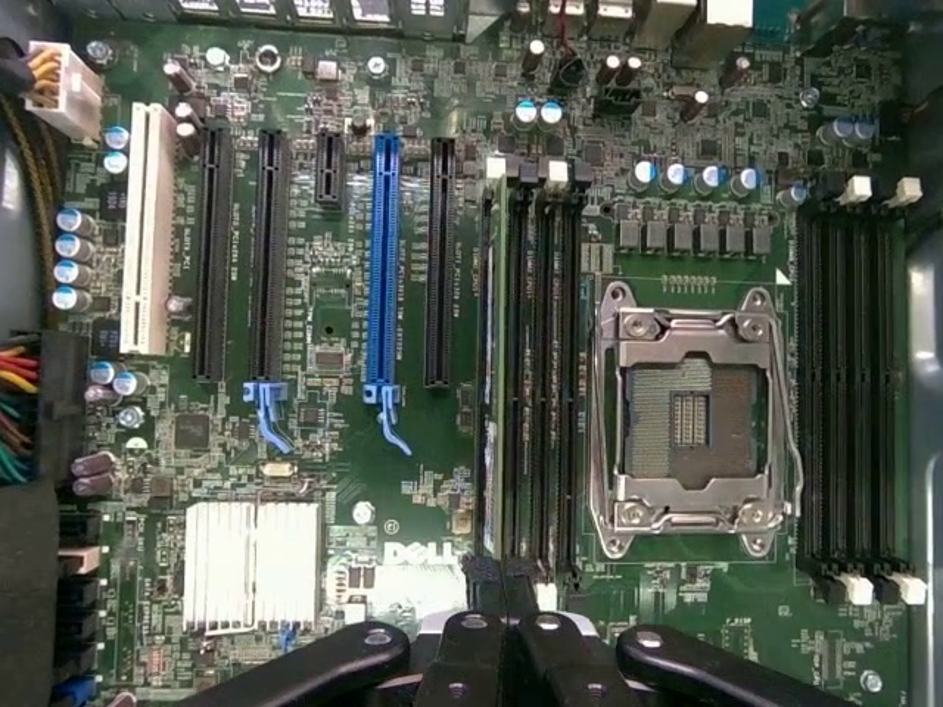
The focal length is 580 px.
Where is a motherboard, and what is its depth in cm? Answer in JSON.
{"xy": [495, 295], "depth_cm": 19.4}
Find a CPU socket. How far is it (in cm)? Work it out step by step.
Pixel: (688, 405)
Edges: (691, 311), (696, 532)
Span in pixels = sqrt((696 - 691)**2 + (532 - 311)**2) = 221 px
True span ~ 8.3 cm
Distance from the camera = focal length * true span / span in pixels = 580 * 8.3 / 221 = 21.8 cm
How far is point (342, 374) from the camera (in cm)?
21.2
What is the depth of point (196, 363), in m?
0.200
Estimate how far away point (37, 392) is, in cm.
18.3
